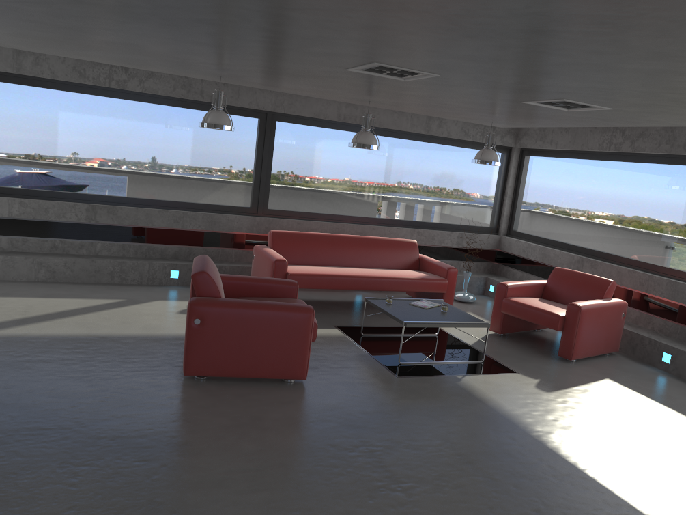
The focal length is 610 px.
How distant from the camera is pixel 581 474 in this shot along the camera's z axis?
163 inches

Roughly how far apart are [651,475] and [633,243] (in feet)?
14.8

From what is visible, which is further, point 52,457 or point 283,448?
point 283,448

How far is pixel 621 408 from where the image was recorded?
551cm

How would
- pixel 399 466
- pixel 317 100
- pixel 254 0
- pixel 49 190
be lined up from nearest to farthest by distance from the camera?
pixel 254 0, pixel 399 466, pixel 49 190, pixel 317 100

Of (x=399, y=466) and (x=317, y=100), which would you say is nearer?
(x=399, y=466)

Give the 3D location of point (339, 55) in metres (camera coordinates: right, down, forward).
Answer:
(-0.02, -1.44, 4.34)

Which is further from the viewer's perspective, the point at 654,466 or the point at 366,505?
the point at 654,466

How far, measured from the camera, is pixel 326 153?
9036 millimetres

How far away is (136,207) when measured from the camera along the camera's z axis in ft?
26.6

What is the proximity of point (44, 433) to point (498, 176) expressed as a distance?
8262 millimetres

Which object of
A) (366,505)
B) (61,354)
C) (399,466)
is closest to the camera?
(366,505)

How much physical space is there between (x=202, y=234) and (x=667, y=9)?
22.6ft

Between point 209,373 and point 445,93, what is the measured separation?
3.34 meters

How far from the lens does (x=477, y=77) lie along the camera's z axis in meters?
4.57

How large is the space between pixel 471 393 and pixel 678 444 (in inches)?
65.5

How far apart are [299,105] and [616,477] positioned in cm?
628

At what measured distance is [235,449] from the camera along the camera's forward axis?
391 centimetres

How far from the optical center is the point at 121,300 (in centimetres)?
704

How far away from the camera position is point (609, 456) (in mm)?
4465

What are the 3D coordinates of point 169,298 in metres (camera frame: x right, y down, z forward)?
(-2.12, 0.50, 7.39)

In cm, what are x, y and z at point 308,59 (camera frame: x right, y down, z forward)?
(-26, -153, 469)

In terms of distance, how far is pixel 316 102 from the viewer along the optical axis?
867cm
